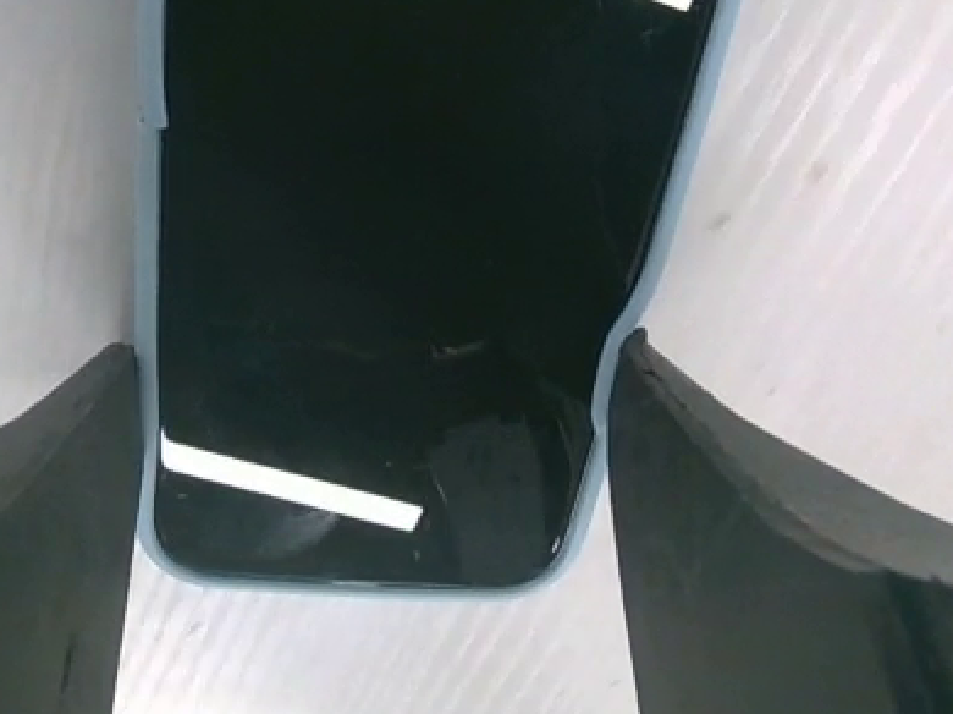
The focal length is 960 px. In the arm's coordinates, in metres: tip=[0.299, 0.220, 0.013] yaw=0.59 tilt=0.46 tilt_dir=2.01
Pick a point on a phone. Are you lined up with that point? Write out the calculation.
Phone: at (389, 69)
Where the gripper would land: (382, 365)
Gap right in the image ~ 0.001 m
Gap up in the image ~ 0.049 m
Image right, in the arm's axes = (cos(yaw), sin(yaw)) = (cos(0.59), sin(0.59)) = (0.831, 0.556)
Image up, in the arm's axes = (-sin(yaw), cos(yaw)) = (-0.556, 0.831)
Move = gap right * image right + gap up * image up = 0.001 * (0.831, 0.556) + 0.049 * (-0.556, 0.831) = (-0.026, 0.041) m
Target = tip + move = (0.299, 0.220) + (-0.026, 0.041) = (0.273, 0.261) m
Length of the move = sqrt((-0.026)**2 + 0.041**2) = 0.049 m
Lined up (within 0.02 m)? 0.049 >= 0.02, so no
